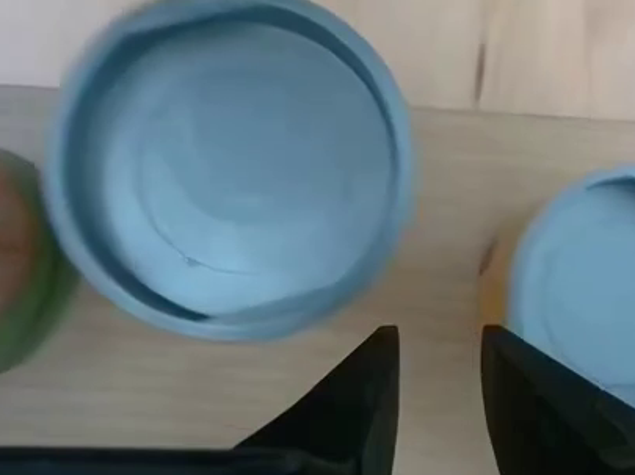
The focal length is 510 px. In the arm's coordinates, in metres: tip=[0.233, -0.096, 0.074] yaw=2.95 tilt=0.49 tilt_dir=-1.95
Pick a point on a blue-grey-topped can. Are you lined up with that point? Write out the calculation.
Blue-grey-topped can: at (231, 166)
Spot straight below the gripper: (413, 339)
Gap right in the image ≈ -0.042 m
Gap up in the image ≈ 0.034 m
Image right, in the arm's axes = (cos(yaw), sin(yaw)) = (cos(2.95), sin(2.95)) = (-0.982, 0.190)
Image up, in the arm's axes = (-sin(yaw), cos(yaw)) = (-0.190, -0.982)
Move = gap right × image right + gap up × image up = -0.042 × (-0.982, 0.190) + 0.034 × (-0.190, -0.982) = (0.035, -0.041) m
Goal = tip + move = (0.233, -0.096) + (0.035, -0.041) = (0.268, -0.137) m
Length of the move = √(0.035² + (-0.041)²) = 0.054 m
Lined up (within 0.02 m)? 0.054 ≥ 0.02, so no
